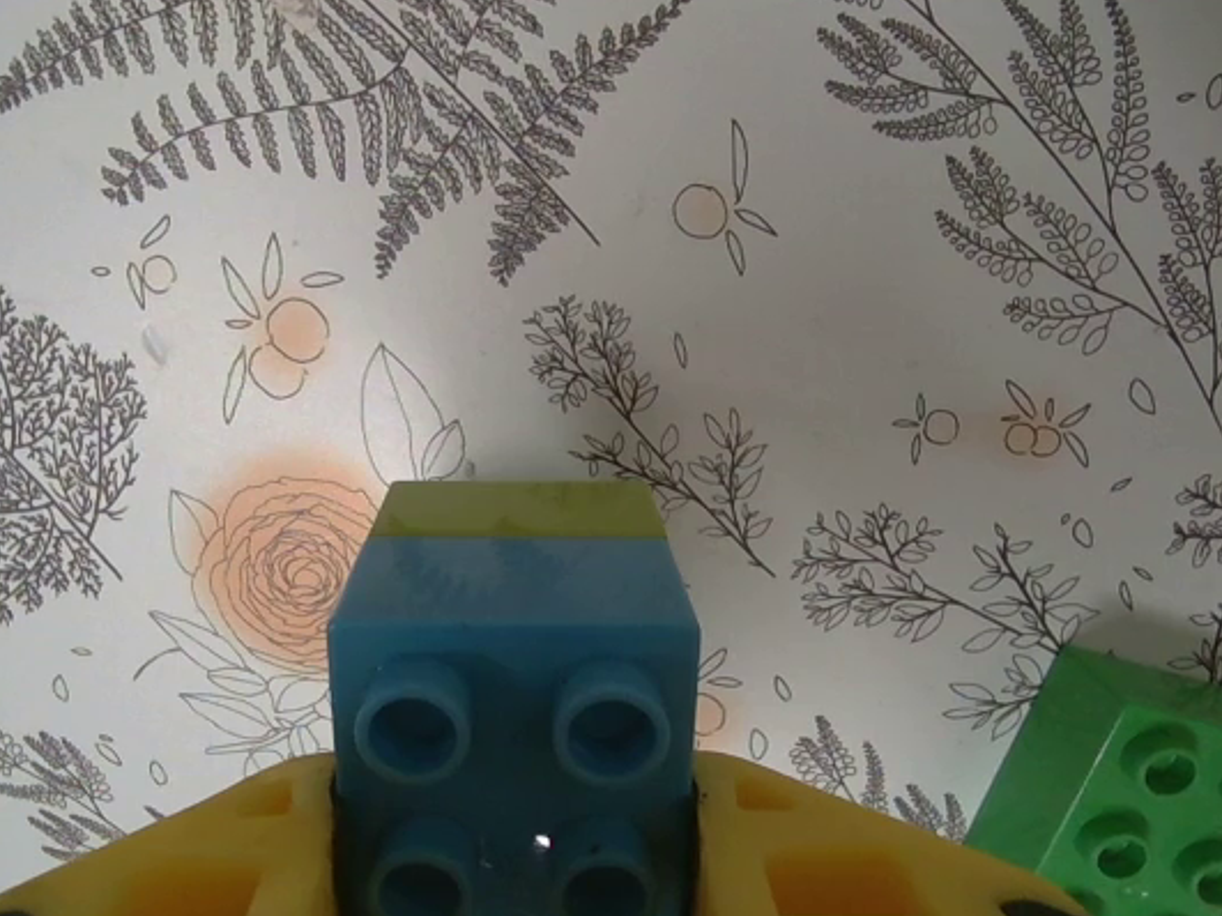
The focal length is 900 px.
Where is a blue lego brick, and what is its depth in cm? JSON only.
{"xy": [512, 675], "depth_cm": 7.8}
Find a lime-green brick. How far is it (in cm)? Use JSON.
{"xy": [1110, 790], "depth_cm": 13.9}
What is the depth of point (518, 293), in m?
0.14
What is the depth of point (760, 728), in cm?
16.2
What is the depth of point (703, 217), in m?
0.14
